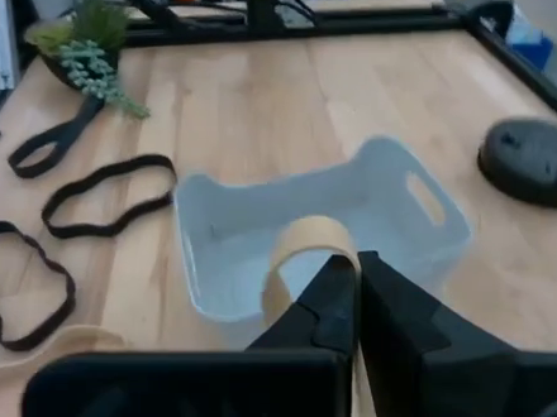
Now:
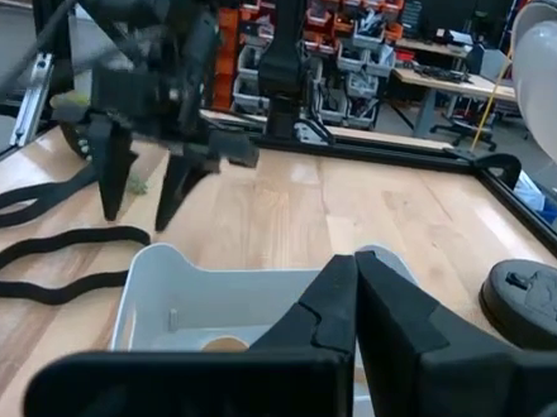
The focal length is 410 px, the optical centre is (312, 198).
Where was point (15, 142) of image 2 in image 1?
[5, 85]
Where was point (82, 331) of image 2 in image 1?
[144, 254]
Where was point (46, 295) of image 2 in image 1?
[101, 230]
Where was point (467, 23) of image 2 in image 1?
out of view
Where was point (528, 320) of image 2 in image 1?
[521, 175]
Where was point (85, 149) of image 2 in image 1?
[78, 82]
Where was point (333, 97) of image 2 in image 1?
out of view
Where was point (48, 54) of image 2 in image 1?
out of view
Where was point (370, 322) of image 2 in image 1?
on the gripper
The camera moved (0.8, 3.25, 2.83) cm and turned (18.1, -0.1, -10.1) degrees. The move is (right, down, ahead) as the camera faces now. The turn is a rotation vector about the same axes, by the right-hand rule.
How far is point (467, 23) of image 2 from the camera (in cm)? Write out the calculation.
In image 1: out of view, so can't triangulate
Depth by eye ≈ 409.0 cm
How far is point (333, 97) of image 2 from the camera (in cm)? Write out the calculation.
In image 1: out of view, so can't triangulate
Depth by eye ≈ 232.9 cm
